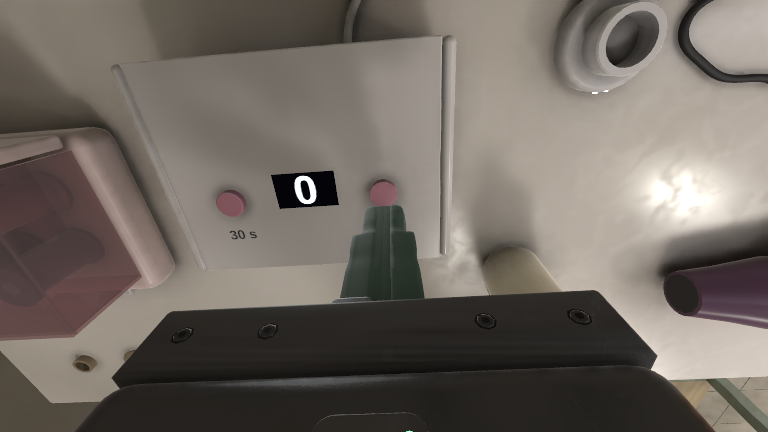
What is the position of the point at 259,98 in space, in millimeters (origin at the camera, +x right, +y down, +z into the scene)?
(-70, -66, 169)

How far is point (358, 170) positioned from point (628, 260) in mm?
316

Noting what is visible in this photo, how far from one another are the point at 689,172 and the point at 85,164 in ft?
1.698

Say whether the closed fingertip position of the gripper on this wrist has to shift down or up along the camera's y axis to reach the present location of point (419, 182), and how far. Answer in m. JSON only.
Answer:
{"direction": "up", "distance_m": 0.025}

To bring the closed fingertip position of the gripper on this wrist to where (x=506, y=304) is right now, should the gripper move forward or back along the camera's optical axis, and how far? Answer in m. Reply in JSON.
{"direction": "back", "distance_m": 0.092}

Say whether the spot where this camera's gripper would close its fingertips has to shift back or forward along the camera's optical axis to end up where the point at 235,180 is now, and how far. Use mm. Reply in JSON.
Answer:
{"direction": "forward", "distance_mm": 28}

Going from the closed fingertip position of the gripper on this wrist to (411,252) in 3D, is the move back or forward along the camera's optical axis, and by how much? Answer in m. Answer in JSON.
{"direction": "back", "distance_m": 0.046}

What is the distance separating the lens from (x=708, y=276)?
0.939 feet

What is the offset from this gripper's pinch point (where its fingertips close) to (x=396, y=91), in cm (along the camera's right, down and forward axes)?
(0.6, -7.2, 0.3)

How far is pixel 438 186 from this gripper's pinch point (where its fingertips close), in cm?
5.0

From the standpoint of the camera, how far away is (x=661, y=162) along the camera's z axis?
27.1cm

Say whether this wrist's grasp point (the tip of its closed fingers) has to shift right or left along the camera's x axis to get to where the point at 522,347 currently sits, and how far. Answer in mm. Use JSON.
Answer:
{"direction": "right", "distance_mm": 28}

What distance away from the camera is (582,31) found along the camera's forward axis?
21.1cm

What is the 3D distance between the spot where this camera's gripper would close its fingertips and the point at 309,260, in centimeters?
8.4

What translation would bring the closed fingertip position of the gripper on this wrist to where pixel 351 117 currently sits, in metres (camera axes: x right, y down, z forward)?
(-0.020, -0.060, 0.009)

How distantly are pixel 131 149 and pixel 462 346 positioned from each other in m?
0.331

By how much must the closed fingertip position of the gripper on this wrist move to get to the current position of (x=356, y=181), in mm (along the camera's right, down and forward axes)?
(-18, -25, 28)

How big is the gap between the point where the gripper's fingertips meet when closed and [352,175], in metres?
0.044

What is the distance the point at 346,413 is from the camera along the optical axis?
5.2 cm

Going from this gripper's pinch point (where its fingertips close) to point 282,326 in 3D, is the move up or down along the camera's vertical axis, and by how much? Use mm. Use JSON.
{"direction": "down", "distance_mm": 23}
